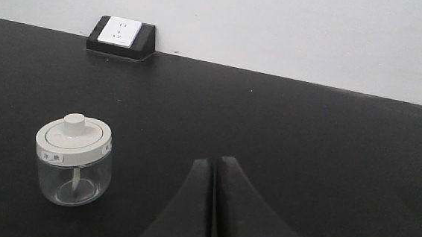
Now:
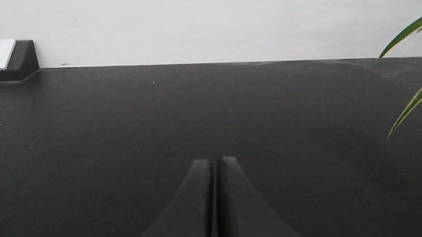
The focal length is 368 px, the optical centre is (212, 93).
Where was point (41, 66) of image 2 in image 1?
[156, 50]
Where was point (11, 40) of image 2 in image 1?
[138, 22]
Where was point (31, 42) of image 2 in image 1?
[154, 27]
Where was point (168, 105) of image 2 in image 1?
[262, 118]
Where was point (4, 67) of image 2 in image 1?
[129, 45]
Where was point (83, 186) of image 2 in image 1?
[179, 179]
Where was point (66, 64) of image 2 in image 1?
[178, 52]
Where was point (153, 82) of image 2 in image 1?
[251, 90]
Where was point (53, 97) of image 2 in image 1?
[163, 83]
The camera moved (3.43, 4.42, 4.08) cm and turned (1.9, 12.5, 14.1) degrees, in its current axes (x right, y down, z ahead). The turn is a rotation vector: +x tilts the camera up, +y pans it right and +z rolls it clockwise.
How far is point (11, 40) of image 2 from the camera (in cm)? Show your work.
Same point in image 1: (138, 22)
Lens distortion: small
Corrected for the turn = (138, 22) rotated by (-1.9, -12.5, -14.1) degrees = (35, 61)
Parallax in x = 35 - 11 = 24 px
Pixels from centre = 35 - 212 = -177 px
Depth = (focal length * move right - pixels from centre * move ahead) / parallax = (368 * 3.43 - (-177) * 4.08) / 24 = (1262.24 - (-722.16)) / 24 = 1984.4 / 24 = 82.7 cm
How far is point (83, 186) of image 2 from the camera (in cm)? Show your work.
Same point in image 1: (179, 179)
Lens distortion: small
Corrected for the turn = (179, 179) rotated by (-1.9, -12.5, -14.1) degrees = (120, 211)
Parallax in x = 120 - 83 = 37 px
Pixels from centre = 120 - 212 = -92 px
Depth = (focal length * move right - pixels from centre * move ahead) / parallax = (368 * 3.43 - (-92) * 4.08) / 37 = (1262.24 - (-375.36)) / 37 = 1637.6 / 37 = 44.3 cm
